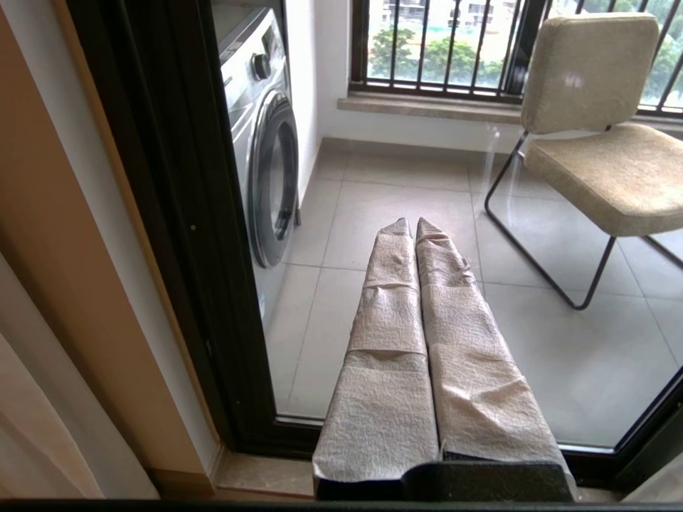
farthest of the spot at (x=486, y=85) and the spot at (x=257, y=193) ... the spot at (x=486, y=85)
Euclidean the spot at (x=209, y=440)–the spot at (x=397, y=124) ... 1.65 meters
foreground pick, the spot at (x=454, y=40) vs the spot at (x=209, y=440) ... the spot at (x=209, y=440)
